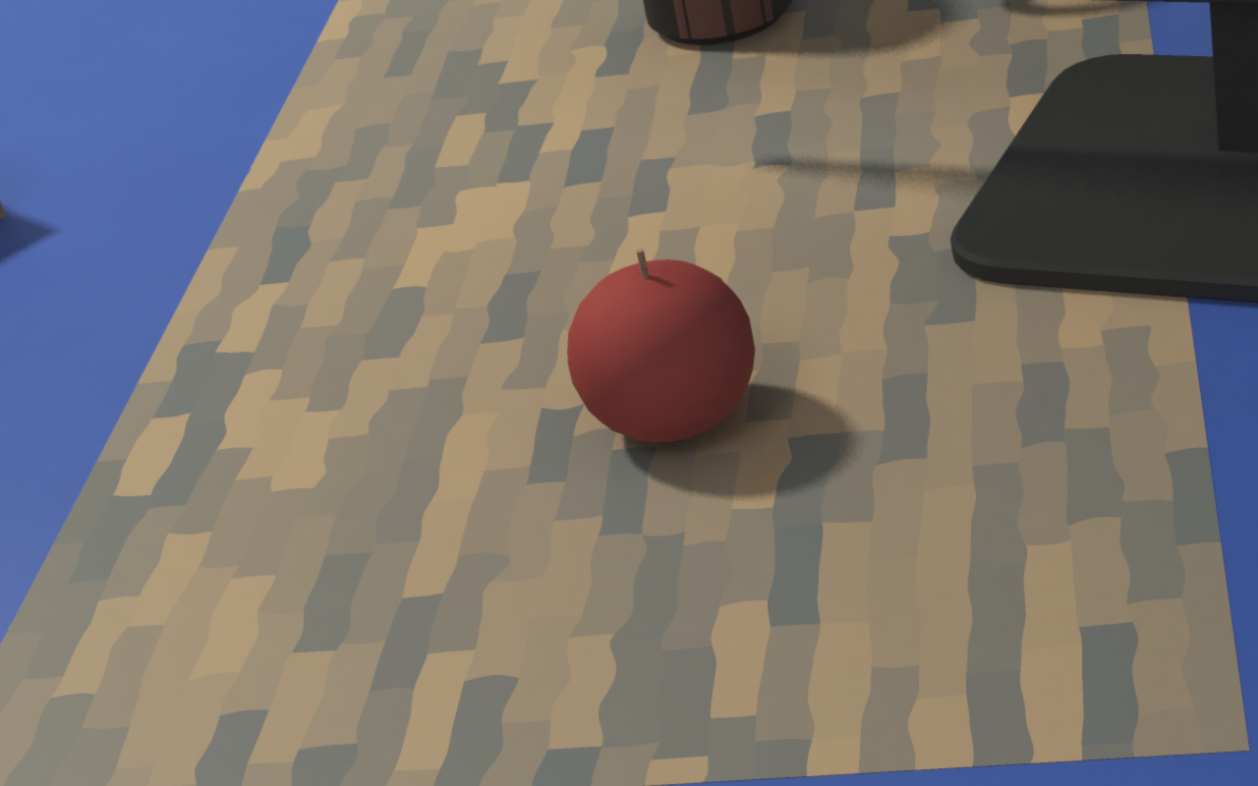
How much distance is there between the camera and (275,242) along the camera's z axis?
1.020m

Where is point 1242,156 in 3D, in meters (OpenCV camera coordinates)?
(0.229, -0.088, 0.909)

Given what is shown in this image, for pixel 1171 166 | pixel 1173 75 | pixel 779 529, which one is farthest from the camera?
pixel 1173 75

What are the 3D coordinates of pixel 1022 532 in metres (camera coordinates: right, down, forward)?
(0.122, 0.043, 0.757)

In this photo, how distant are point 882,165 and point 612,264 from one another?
0.119 metres

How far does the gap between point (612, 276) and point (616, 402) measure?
0.045 meters

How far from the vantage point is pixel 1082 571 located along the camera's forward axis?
0.735 meters

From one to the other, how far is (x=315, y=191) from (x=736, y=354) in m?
0.306

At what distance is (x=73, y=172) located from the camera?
1.118 meters

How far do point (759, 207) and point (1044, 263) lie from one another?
13.9cm

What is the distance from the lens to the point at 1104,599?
72.2 centimetres

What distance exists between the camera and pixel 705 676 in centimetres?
72.6

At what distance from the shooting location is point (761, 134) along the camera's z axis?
3.350 feet

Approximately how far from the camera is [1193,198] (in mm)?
890

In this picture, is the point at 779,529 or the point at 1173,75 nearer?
the point at 779,529

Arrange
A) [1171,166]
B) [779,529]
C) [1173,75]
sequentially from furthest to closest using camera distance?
[1173,75]
[1171,166]
[779,529]

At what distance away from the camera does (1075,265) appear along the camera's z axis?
866 mm

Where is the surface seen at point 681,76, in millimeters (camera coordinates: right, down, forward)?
(23, -141, 1084)

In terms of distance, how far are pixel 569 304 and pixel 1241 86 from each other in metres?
0.262

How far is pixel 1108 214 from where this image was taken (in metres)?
0.892

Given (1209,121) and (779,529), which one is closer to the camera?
(779,529)

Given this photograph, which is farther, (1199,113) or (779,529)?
(1199,113)

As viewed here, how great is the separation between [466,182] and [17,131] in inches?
10.44
